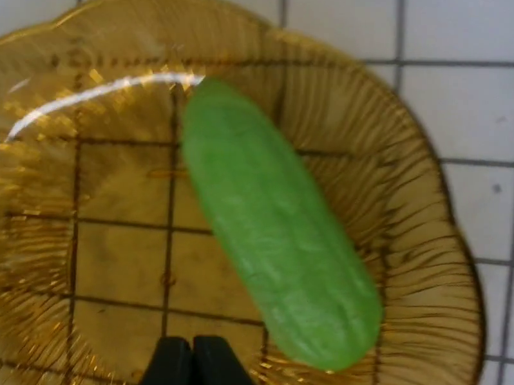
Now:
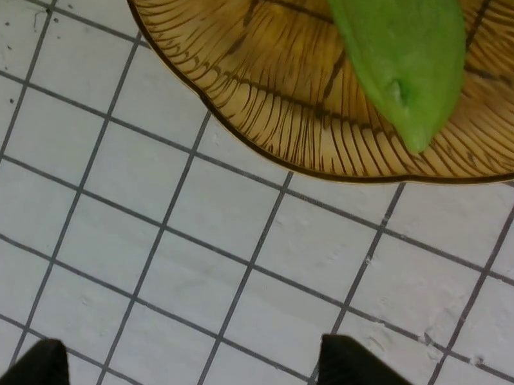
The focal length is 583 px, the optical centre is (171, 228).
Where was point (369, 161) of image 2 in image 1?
out of view
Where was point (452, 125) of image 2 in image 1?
out of view
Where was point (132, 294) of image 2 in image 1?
out of view
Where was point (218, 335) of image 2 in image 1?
out of view
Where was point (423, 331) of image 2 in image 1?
out of view
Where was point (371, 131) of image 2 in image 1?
out of view
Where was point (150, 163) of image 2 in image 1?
out of view
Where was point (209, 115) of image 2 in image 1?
out of view
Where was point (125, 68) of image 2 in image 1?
out of view
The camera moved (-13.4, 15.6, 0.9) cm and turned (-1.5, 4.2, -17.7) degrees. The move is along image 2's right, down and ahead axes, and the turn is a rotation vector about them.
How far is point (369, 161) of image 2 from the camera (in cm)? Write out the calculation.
Same point in image 1: out of view, so can't triangulate
Depth by eye ≈ 25.3 cm
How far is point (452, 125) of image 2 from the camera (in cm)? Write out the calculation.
Same point in image 1: out of view, so can't triangulate
Depth by eye ≈ 26.4 cm
